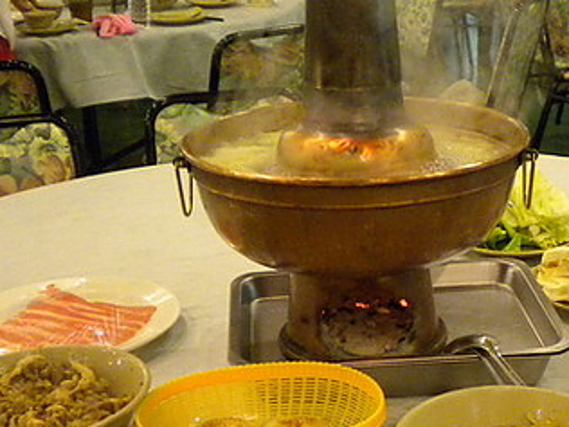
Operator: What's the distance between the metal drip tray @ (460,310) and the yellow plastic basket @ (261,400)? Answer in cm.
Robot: ~30 cm
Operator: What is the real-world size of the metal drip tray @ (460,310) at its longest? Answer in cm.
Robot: ~33 cm
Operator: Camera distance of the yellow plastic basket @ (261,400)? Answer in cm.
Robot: ~129 cm
